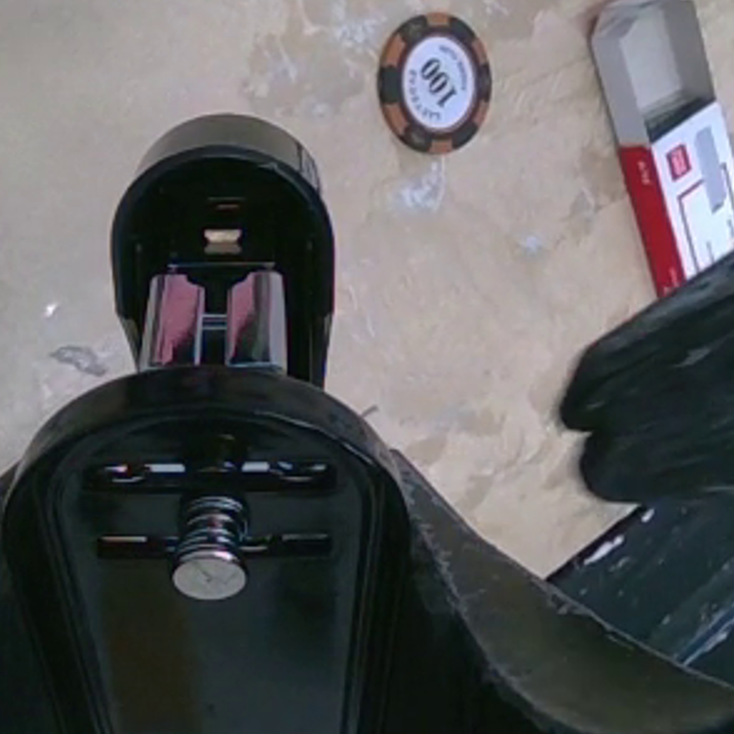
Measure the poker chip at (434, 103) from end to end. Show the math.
Actual size ~ 3.9 cm
Edges: (434, 13), (434, 153)
Size in pixels = 153 - 13 = 140 px
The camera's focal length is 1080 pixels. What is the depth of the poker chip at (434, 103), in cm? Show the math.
Depth = focal length * actual size / size in pixels = 1080 * 3.9 / 140 = 30.1 cm
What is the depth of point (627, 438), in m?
0.103
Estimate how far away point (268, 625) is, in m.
0.115
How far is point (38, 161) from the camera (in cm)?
25.1
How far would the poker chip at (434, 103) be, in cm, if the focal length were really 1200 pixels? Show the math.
Depth = focal length * actual size / size in pixels = 1200 * 3.9 / 140 = 33.4 cm
